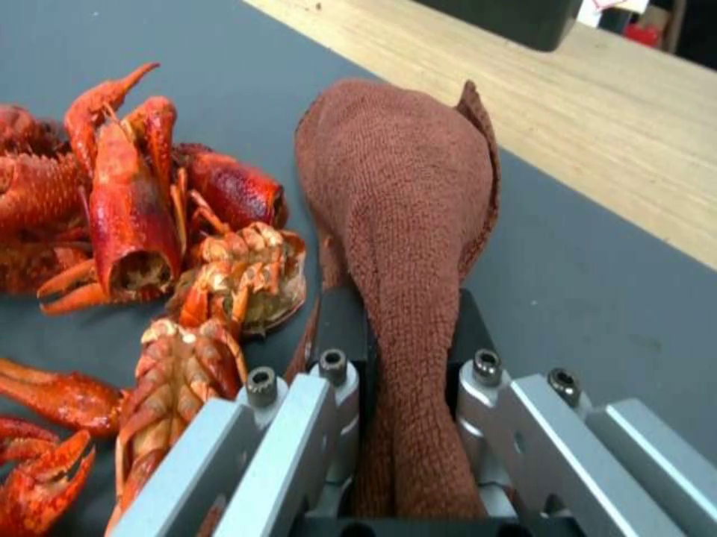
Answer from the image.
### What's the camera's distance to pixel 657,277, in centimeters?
~18.5cm

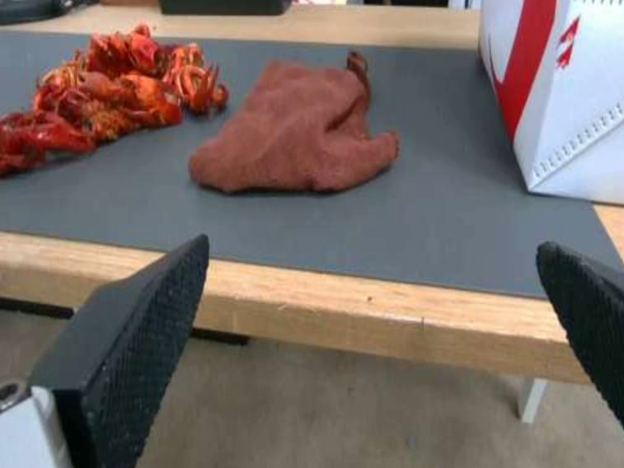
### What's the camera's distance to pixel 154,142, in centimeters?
~36.0cm

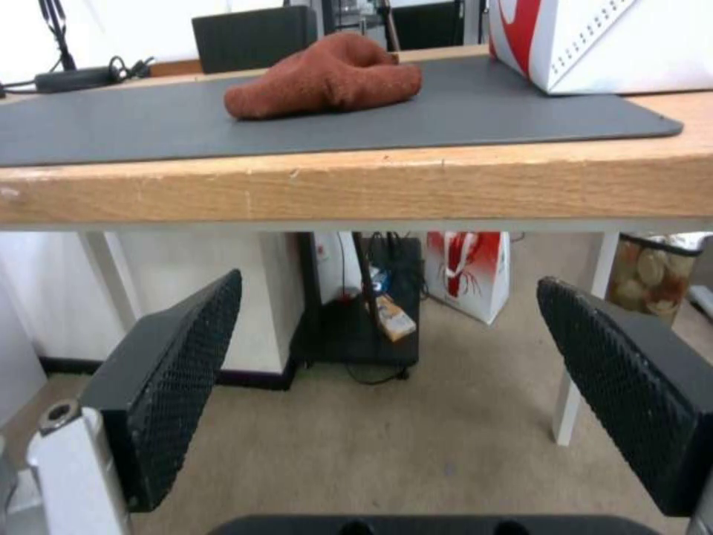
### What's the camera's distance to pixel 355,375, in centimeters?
~121.7cm

